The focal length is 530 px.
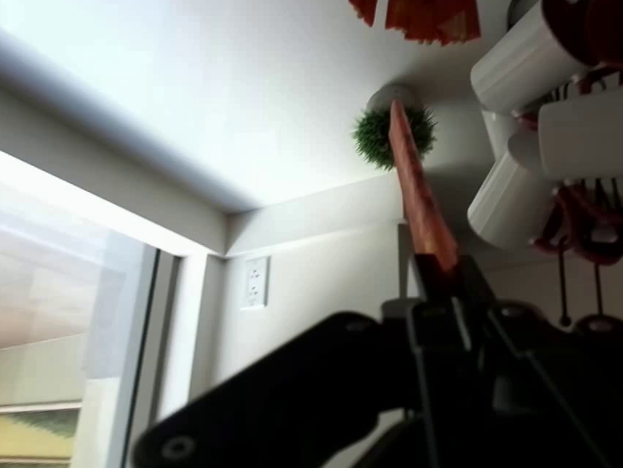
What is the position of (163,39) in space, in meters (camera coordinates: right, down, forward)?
(-0.198, -0.261, 0.731)

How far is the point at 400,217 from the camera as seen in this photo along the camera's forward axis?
979mm

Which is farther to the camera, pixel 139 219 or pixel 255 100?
pixel 139 219

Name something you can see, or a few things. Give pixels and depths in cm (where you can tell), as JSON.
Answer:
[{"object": "small green plant", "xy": [375, 136], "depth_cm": 75.8}, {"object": "red-orange straw", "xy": [418, 189]}, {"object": "mug rack", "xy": [608, 125]}]

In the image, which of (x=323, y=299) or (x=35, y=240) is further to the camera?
(x=35, y=240)

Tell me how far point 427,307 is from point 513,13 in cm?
61.9

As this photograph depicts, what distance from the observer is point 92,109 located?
896 mm

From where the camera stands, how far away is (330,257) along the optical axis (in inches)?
41.45

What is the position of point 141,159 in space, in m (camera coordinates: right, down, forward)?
(-0.320, -0.141, 1.032)

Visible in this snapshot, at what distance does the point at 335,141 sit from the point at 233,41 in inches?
10.41

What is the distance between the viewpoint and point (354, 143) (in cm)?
92.0

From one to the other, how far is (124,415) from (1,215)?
0.475m

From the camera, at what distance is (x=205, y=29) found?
2.318 feet

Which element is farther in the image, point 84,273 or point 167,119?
point 84,273

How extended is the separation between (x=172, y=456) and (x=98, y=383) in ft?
4.189

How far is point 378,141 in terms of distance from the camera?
760 millimetres

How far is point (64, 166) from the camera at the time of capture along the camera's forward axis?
0.922 m

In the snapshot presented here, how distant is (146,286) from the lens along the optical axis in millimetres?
1226
